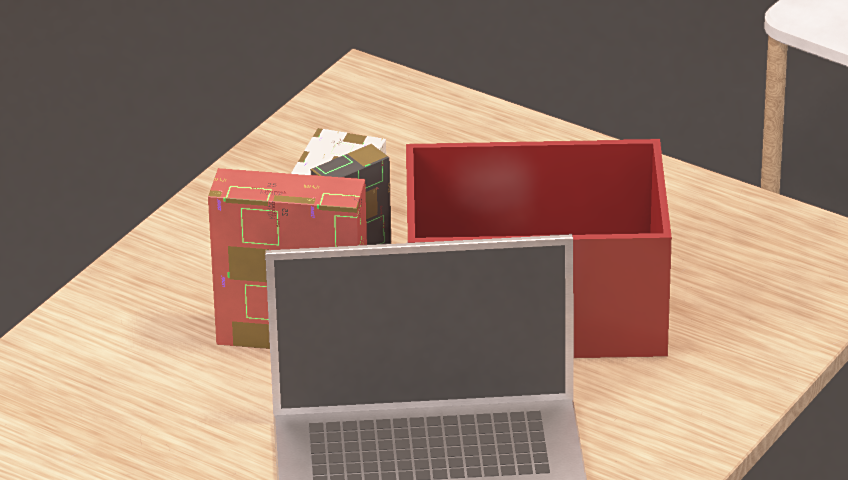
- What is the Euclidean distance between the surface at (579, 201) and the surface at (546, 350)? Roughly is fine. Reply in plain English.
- Looks like 0.3 m.
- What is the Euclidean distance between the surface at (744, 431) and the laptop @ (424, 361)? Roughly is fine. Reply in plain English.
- Looks like 0.4 m.
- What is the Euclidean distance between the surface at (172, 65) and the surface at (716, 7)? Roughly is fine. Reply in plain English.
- Looks like 0.9 m.
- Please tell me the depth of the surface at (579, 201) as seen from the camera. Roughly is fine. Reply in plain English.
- Roughly 4.3 m.
